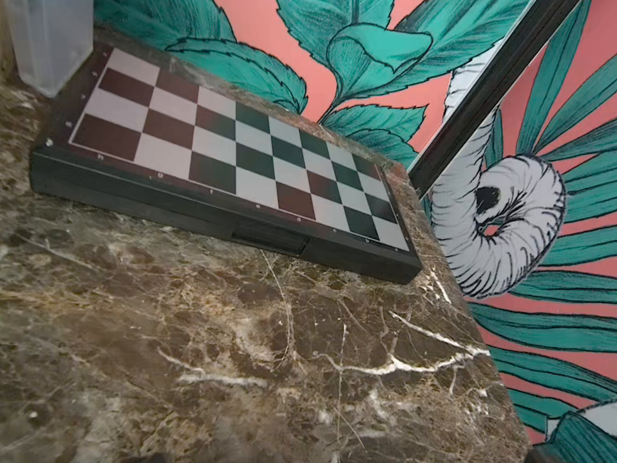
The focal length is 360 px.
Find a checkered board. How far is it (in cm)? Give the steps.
Position in the image: (155, 127)
Edge pixels: (62, 93), (398, 213)
Span in pixels = √((398 − 62)² + (213 − 93)²) = 357 px
True span ≈ 27.5 cm
Depth = focal length × true span ÷ span in pixels = 360 × 27.5 ÷ 357 = 27.7 cm
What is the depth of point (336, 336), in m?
0.26
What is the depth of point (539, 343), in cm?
38.1
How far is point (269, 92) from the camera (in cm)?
46.5
